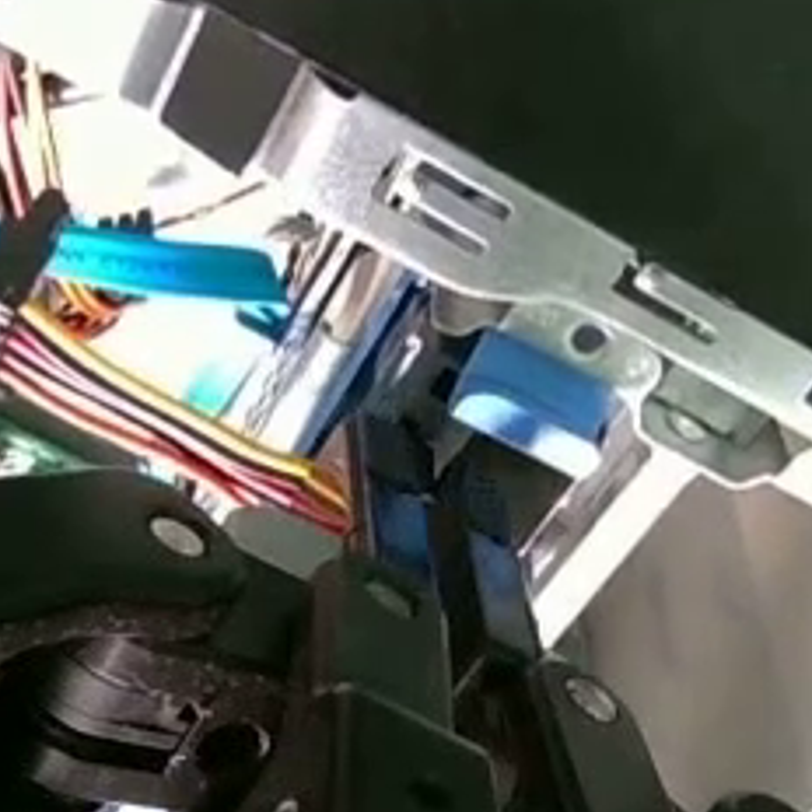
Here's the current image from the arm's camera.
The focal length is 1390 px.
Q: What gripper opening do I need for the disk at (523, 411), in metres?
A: It's about 0.010 metres across.
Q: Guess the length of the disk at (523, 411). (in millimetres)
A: Looks like 17 millimetres.
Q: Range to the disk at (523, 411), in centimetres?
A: 14.3 centimetres or so.
